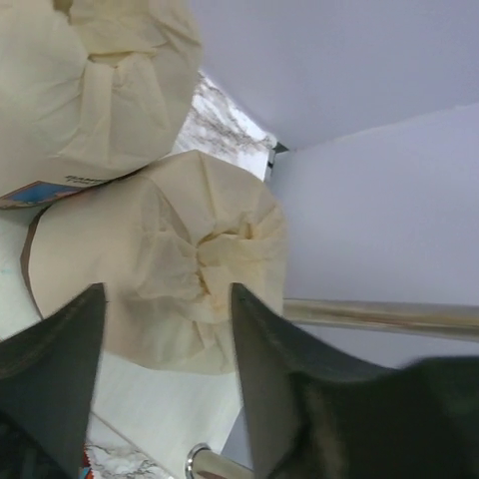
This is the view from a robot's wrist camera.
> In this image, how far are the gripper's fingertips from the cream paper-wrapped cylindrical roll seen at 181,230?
Around 3.3 cm to the cream paper-wrapped cylindrical roll seen at 181,230.
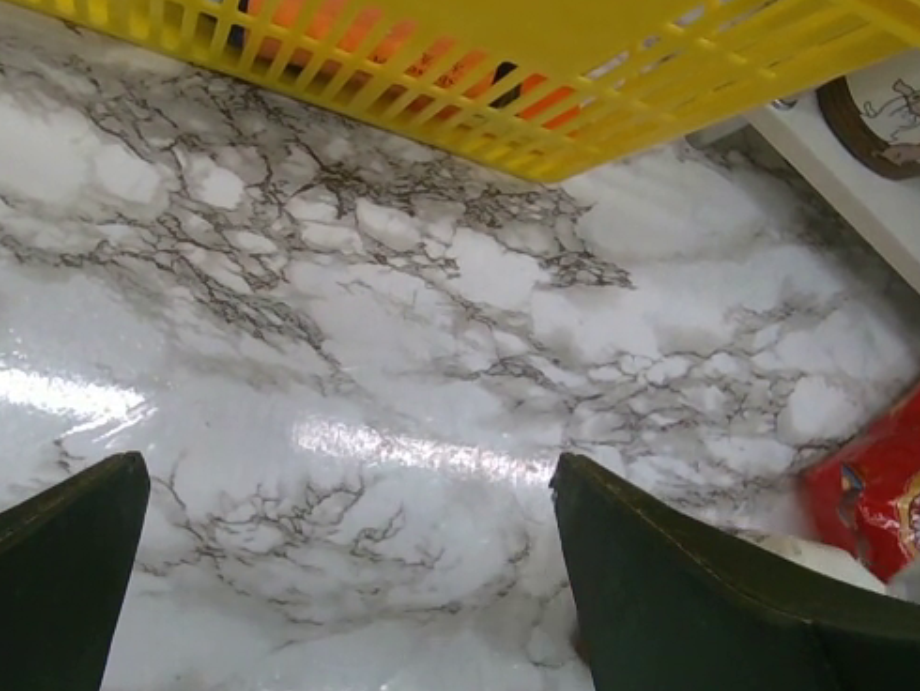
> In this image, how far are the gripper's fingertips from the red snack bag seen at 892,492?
Around 42.6 cm to the red snack bag seen at 892,492.
